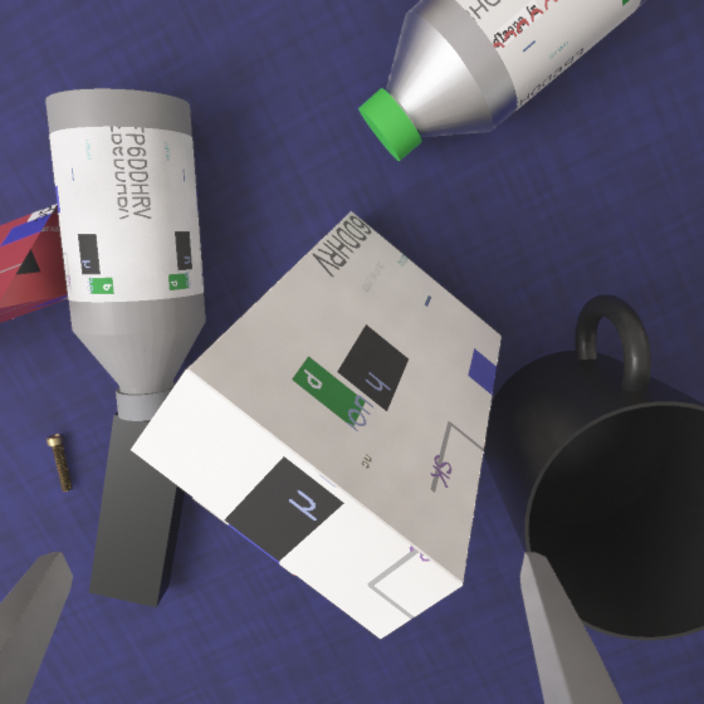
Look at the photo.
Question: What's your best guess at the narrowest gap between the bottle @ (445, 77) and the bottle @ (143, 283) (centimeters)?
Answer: 8.0

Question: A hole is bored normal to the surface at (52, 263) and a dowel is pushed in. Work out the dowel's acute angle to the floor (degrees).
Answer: 0

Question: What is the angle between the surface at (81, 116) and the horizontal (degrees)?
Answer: 9

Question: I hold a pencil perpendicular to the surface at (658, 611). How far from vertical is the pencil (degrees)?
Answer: 90

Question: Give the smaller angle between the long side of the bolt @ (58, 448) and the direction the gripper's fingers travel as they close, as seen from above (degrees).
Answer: 83

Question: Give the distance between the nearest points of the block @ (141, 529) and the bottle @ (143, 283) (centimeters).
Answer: 0.7

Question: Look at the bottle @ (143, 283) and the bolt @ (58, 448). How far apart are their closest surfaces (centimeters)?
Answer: 5.6

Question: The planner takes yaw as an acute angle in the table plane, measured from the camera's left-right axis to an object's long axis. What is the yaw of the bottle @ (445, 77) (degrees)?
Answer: 40

